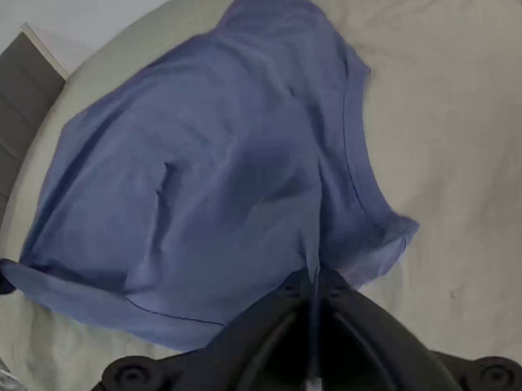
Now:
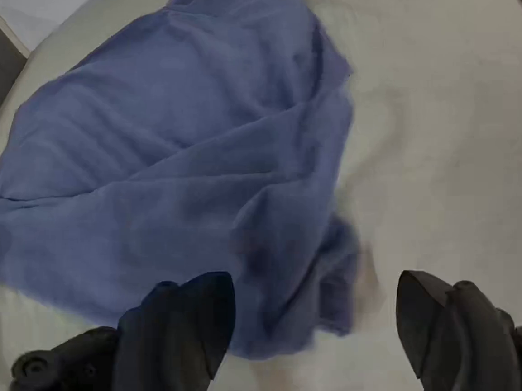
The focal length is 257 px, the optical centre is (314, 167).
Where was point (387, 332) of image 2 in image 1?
hidden
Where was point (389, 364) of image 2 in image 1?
hidden
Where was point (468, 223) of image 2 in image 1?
[488, 258]
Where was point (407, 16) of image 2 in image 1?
[437, 56]
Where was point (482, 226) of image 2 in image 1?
[502, 260]
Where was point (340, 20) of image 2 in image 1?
[374, 62]
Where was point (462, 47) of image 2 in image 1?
[489, 86]
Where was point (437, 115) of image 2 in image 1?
[464, 157]
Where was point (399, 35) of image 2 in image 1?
[430, 77]
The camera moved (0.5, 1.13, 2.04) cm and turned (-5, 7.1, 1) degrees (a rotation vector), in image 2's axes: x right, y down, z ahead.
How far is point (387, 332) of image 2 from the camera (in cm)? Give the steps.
Match in image 1: hidden, so can't triangulate
Estimated depth ≈ 11.6 cm
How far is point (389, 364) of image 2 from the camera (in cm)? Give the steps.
Match in image 1: hidden, so can't triangulate
Estimated depth ≈ 10.7 cm
